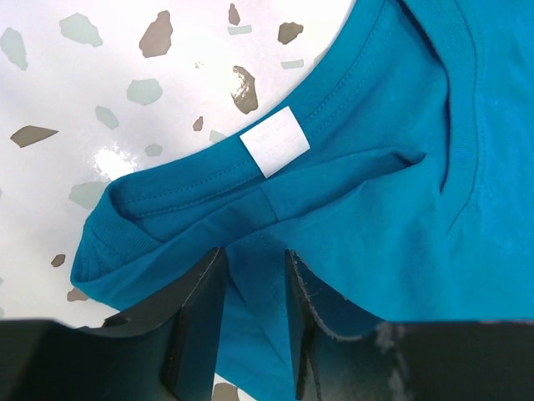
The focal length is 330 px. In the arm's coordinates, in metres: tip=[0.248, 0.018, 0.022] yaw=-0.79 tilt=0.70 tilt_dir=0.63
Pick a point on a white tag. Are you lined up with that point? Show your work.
White tag: at (277, 141)
Spot straight below the gripper: (253, 253)
Gap right in the picture ≈ 0.011 m
Gap up in the picture ≈ 0.052 m
Picture right, in the arm's axes = (cos(yaw), sin(yaw)) = (cos(-0.79), sin(-0.79)) = (0.704, -0.710)
Picture up, in the arm's axes = (-sin(yaw), cos(yaw)) = (0.710, 0.704)
Move = gap right * picture right + gap up * picture up = 0.011 * (0.704, -0.710) + 0.052 * (0.710, 0.704) = (0.045, 0.029) m
Goal = tip + move = (0.248, 0.018) + (0.045, 0.029) = (0.293, 0.047) m
Distance to move = sqrt(0.045^2 + 0.029^2) = 0.054 m
Lined up (within 0.02 m)? 0.054 >= 0.02, so no
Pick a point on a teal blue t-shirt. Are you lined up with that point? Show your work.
Teal blue t-shirt: at (405, 206)
Spot straight below the gripper: (253, 253)
Gap right in the picture ≈ 0.071 m
Gap up in the picture ≈ 0.022 m
Picture right, in the arm's axes = (cos(yaw), sin(yaw)) = (cos(-0.79), sin(-0.79)) = (0.704, -0.710)
Picture up, in the arm's axes = (-sin(yaw), cos(yaw)) = (0.710, 0.704)
Move = gap right * picture right + gap up * picture up = 0.071 * (0.704, -0.710) + 0.022 * (0.710, 0.704) = (0.066, -0.035) m
Goal = tip + move = (0.248, 0.018) + (0.066, -0.035) = (0.314, -0.017) m
Distance to move = sqrt(0.066^2 + (-0.035)^2) = 0.075 m
Lined up (within 0.02 m)? 0.075 >= 0.02, so no
